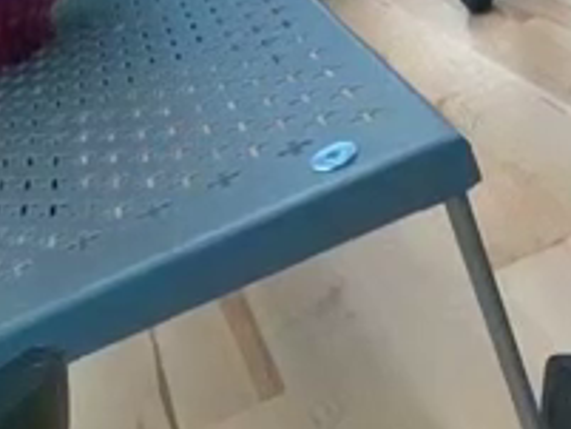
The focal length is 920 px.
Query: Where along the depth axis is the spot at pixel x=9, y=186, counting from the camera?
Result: Roughly 21.7 centimetres.
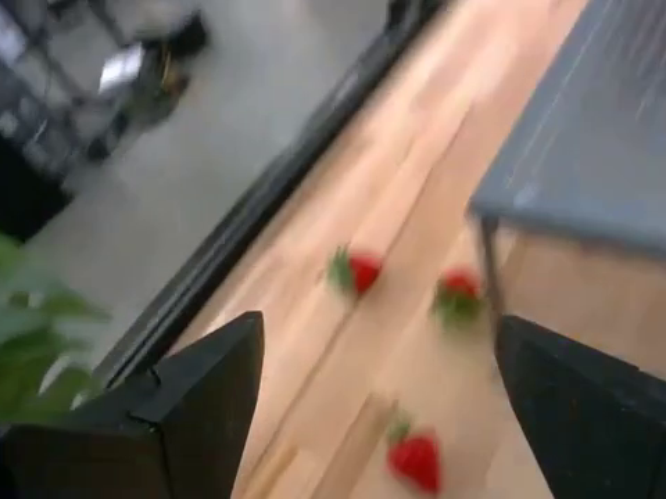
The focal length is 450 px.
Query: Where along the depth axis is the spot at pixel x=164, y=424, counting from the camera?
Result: Roughly 5.9 centimetres.
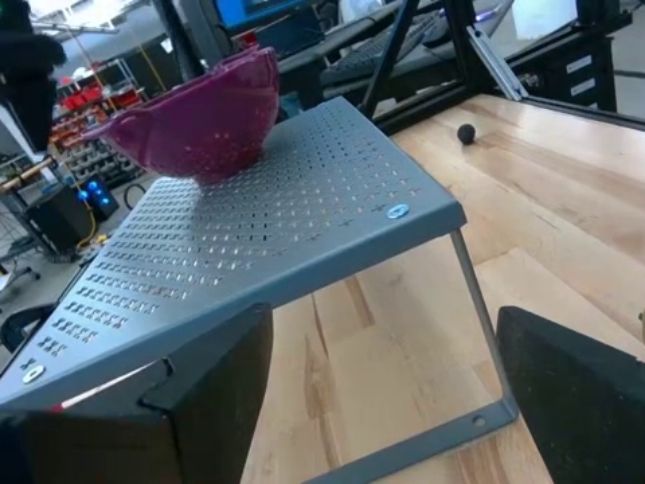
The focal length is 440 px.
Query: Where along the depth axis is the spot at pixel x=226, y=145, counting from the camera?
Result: Roughly 30.7 centimetres.
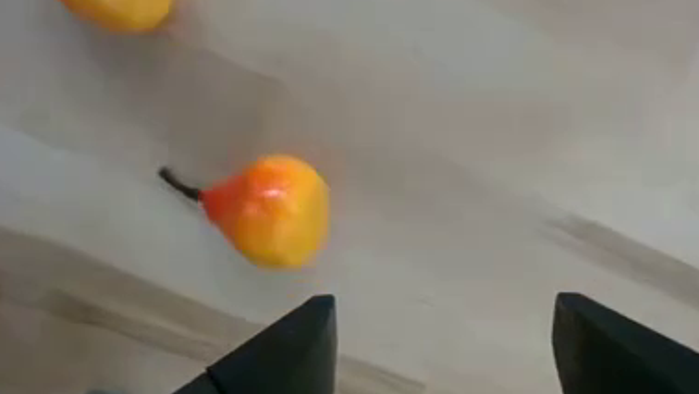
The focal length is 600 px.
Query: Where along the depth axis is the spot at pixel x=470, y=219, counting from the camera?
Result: Roughly 19.2 centimetres.
